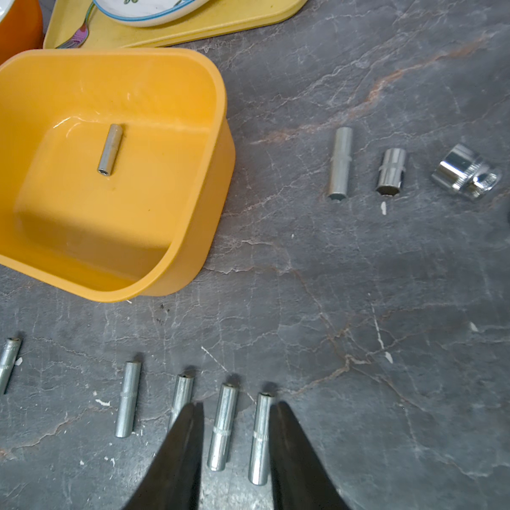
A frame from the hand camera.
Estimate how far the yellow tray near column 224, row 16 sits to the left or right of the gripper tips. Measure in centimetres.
left 1.2 centimeters
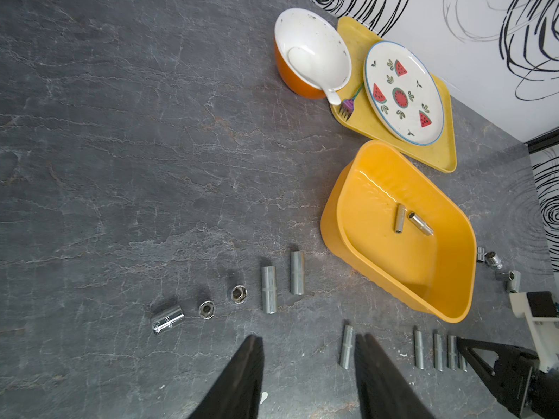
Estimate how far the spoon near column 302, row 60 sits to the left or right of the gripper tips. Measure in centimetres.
left 0.9 centimeters
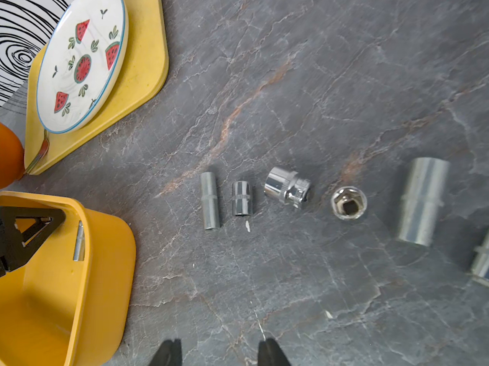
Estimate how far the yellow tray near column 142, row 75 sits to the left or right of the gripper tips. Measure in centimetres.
left 9.3 centimeters
